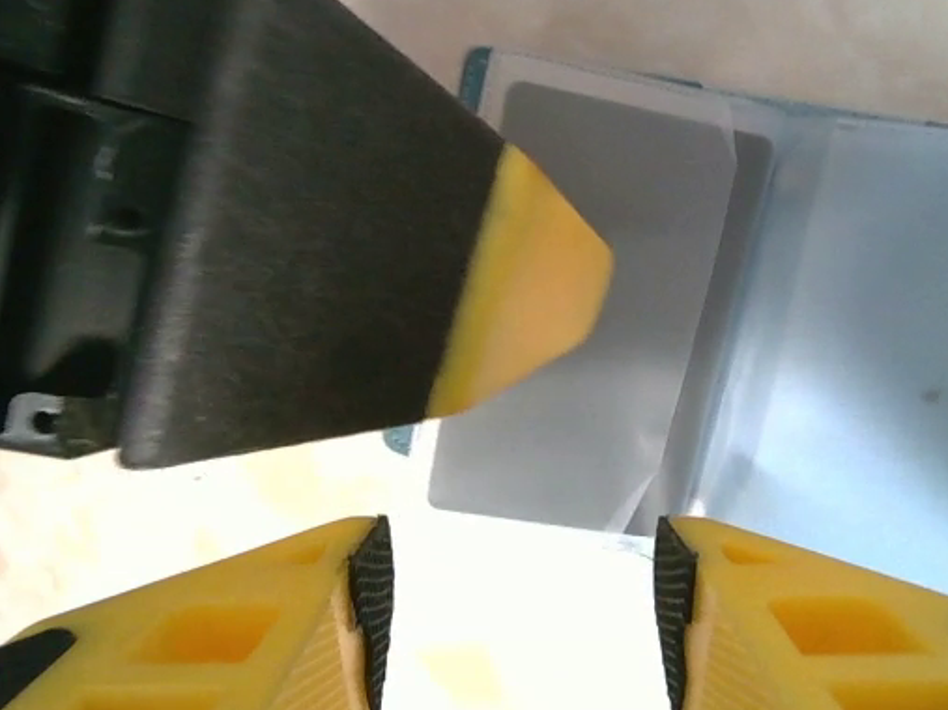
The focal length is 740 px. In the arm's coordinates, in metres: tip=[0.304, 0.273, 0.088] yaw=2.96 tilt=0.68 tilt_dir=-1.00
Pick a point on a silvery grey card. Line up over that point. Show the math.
Silvery grey card: pixel (642, 230)
Going straight down, the gripper lands at: (681, 449)
Offset right in the picture ≈ -0.007 m
Offset up in the picture ≈ 0.045 m
Picture right, in the arm's axes = (cos(yaw), sin(yaw)) = (cos(2.96), sin(2.96)) = (-0.984, 0.181)
Picture up, in the arm's axes = (-sin(yaw), cos(yaw)) = (-0.181, -0.984)
Move = offset right * picture right + offset up * picture up = -0.007 * (-0.984, 0.181) + 0.045 * (-0.181, -0.984) = (-0.001, -0.046) m
Goal = tip + move = (0.304, 0.273) + (-0.001, -0.046) = (0.303, 0.227) m
Length of the move = sqrt((-0.001)^2 + (-0.046)^2) = 0.046 m
Already lined up (within 0.02 m)? 0.046 >= 0.02, so no
